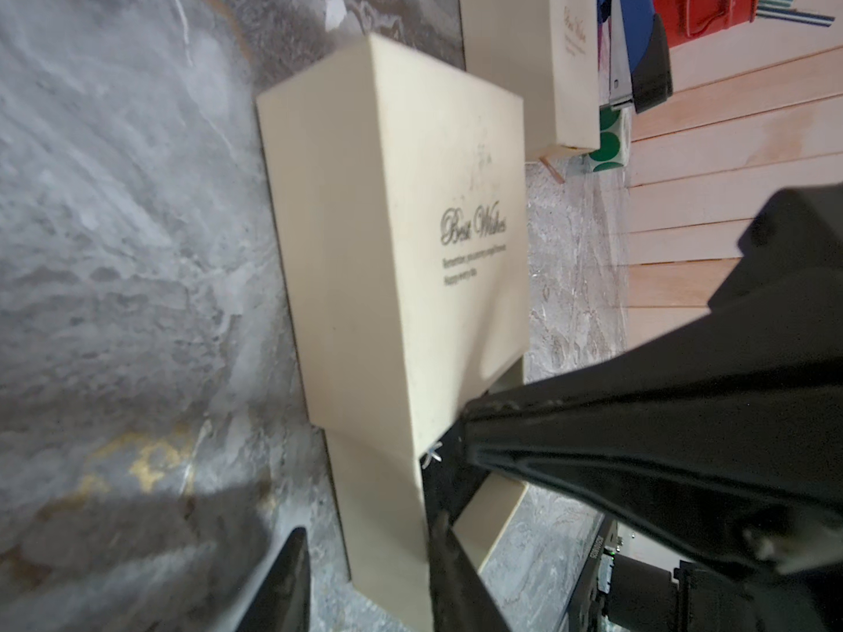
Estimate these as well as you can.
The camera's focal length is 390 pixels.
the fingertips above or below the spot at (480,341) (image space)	below
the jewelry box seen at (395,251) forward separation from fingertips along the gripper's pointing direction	1 centimetre
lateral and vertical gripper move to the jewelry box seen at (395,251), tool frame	right by 0.5 cm, up by 6.5 cm
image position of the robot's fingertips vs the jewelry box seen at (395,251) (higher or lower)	lower
